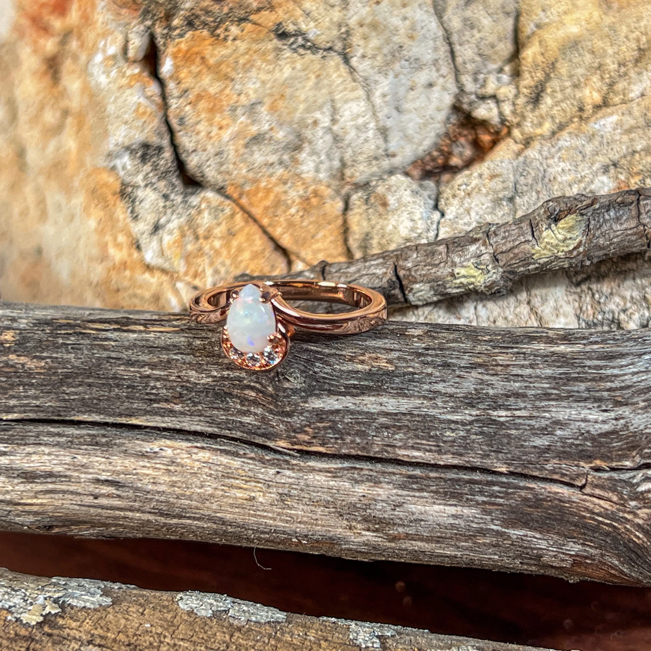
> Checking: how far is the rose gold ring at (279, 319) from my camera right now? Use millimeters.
85 mm from the camera.
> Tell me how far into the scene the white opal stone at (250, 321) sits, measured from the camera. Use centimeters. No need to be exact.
About 8 cm from the camera.
